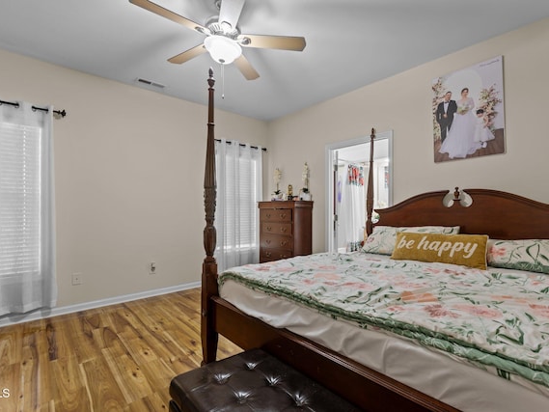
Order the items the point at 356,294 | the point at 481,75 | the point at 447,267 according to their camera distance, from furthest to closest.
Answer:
1. the point at 481,75
2. the point at 447,267
3. the point at 356,294

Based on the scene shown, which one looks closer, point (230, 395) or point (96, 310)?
point (230, 395)

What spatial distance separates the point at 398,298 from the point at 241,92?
3.25 m

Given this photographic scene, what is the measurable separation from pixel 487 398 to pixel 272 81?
3.36 m

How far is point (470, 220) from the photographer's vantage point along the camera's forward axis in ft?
8.25

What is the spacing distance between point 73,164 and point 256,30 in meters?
2.40

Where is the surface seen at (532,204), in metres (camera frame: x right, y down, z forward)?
(2.04, -0.02, 2.19)

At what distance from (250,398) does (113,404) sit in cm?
109

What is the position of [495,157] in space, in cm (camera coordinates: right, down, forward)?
(196, -43, 247)

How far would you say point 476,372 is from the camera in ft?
2.58

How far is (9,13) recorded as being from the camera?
91.2 inches

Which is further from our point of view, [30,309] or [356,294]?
[30,309]

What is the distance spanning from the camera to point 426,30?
238 cm

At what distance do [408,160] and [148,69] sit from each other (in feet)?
9.82

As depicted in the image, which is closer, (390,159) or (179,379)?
(179,379)

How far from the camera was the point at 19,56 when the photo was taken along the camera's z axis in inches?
116

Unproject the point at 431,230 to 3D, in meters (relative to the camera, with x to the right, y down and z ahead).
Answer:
(1.43, 0.22, 2.55)

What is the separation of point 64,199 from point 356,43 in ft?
11.0

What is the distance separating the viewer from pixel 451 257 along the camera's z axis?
2095 millimetres

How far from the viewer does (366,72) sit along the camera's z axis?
314 centimetres

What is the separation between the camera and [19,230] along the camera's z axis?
2873mm

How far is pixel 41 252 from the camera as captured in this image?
9.79ft

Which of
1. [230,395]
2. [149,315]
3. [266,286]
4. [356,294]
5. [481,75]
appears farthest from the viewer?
[149,315]
